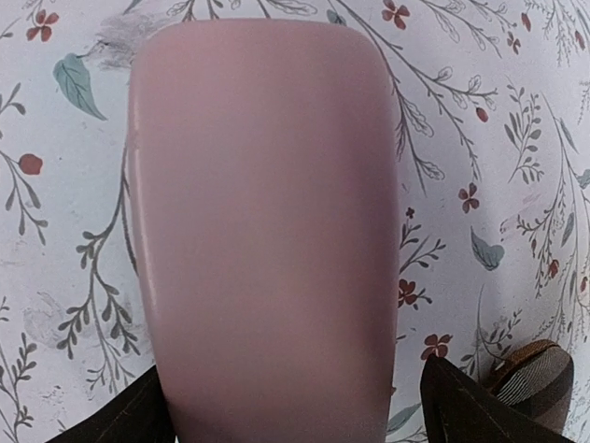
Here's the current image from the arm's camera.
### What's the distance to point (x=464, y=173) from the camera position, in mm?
It's roughly 120mm from the lens.

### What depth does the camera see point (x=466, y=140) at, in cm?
I'd say 11.9cm.

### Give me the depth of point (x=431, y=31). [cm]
It's 11.1cm away.

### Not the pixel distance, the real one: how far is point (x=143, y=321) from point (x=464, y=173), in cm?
roughly 13.8cm

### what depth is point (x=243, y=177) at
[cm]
About 7.2cm.

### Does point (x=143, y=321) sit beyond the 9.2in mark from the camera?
no

